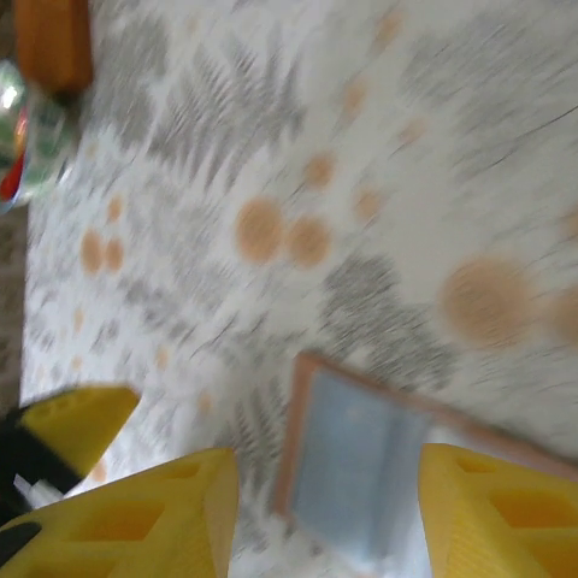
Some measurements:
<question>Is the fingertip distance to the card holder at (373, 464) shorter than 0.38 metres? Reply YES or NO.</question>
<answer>YES.</answer>
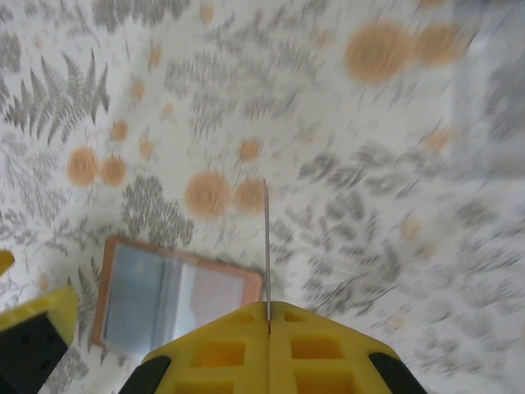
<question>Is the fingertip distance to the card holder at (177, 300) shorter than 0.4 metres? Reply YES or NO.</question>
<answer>YES.</answer>
